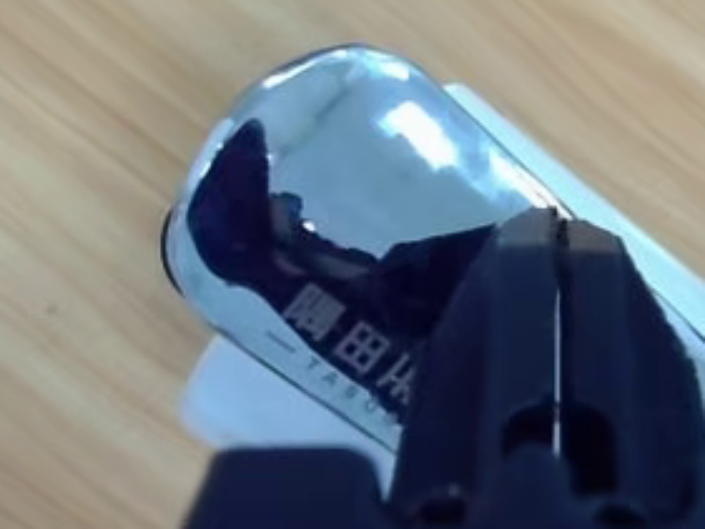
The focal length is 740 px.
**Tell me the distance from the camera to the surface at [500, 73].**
36.4 cm

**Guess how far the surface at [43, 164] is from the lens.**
35.8 cm

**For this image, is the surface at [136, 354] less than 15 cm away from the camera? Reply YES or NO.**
NO

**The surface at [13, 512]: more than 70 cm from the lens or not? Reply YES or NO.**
NO

